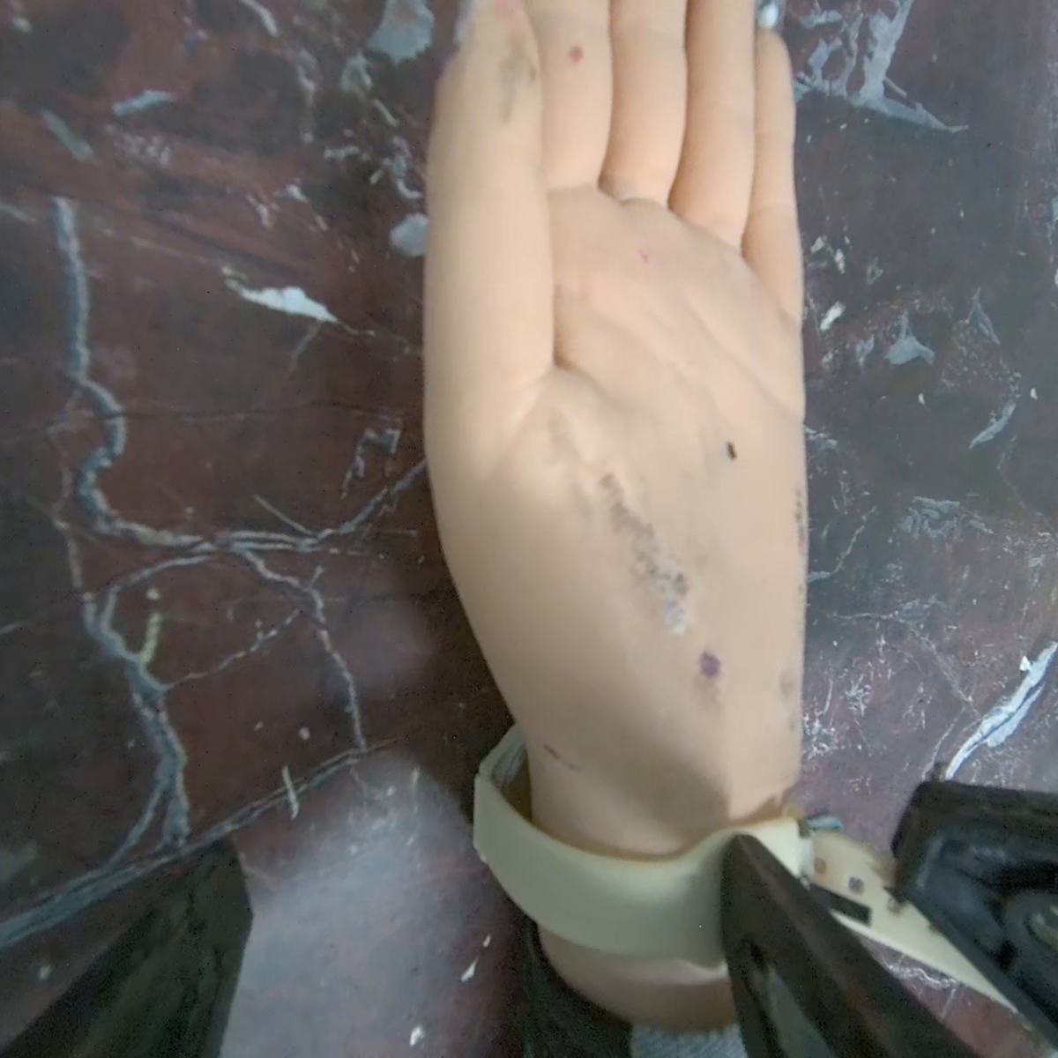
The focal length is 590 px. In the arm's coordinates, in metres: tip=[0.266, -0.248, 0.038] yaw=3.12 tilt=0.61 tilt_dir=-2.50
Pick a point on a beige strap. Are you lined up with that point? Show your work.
Beige strap: pixel (641, 909)
Going straight down, the gripper lands at: (415, 786)
Error right in the picture ~ 0.019 m
Error up in the picture ~ -0.004 m
Picture right, in the arm's axes = (cos(yaw), sin(yaw)) = (cos(3.12), sin(3.12)) = (-1.000, 0.022)
Picture up, in the arm's axes = (-sin(yaw), cos(yaw)) = (-0.022, -1.000)
Move = error right * picture right + error up * picture up = 0.019 * (-1.000, 0.022) + (-0.004) * (-0.022, -1.000) = (-0.019, 0.004) m
New position = tip + move = (0.266, -0.248) + (-0.019, 0.004) = (0.247, -0.244) m
Length of the move = sqrt((-0.019)**2 + 0.004**2) = 0.019 m
Lined up (within 0.02 m)? 0.019 < 0.02, so yes
